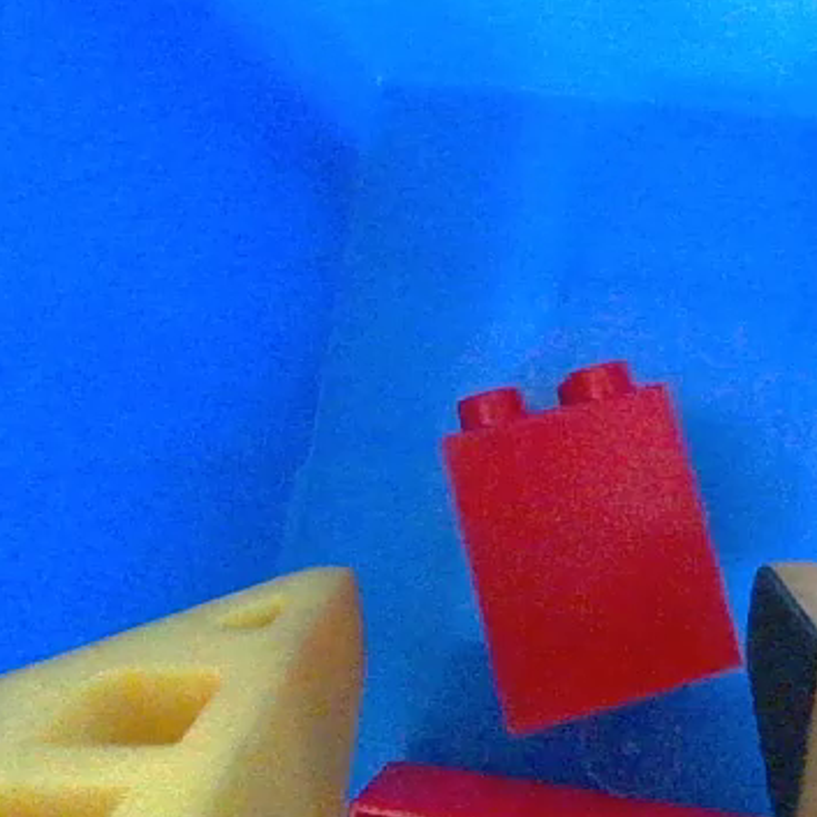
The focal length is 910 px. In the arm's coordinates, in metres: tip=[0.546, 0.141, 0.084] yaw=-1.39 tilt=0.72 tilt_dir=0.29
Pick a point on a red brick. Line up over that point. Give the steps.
Red brick: pixel (589, 551)
Going straight down, the gripper lands at: (577, 591)
Offset right in the image: about 0.001 m
Offset up in the image: about 0.005 m
Image right, in the arm's axes = (cos(yaw), sin(yaw)) = (cos(-1.39), sin(-1.39)) = (0.180, -0.984)
Image up, in the arm's axes = (-sin(yaw), cos(yaw)) = (0.984, 0.180)
Move = offset right * image right + offset up * image up = 0.001 * (0.180, -0.984) + 0.005 * (0.984, 0.180) = (0.005, 0.000) m
Goal = tip + move = (0.546, 0.141) + (0.005, 0.000) = (0.551, 0.141) m
Length of the move = sqrt(0.005^2 + 0.000^2) = 0.005 m
Lined up to begin with (within 0.02 m)? 0.005 < 0.02, so yes
